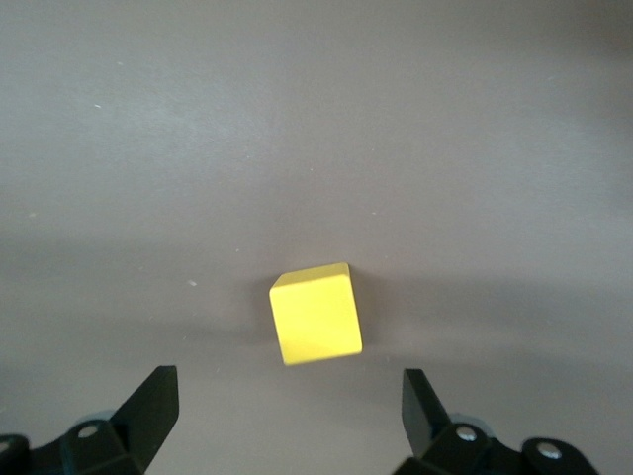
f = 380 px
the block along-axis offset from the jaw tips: 7.0 cm
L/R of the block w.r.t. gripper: right
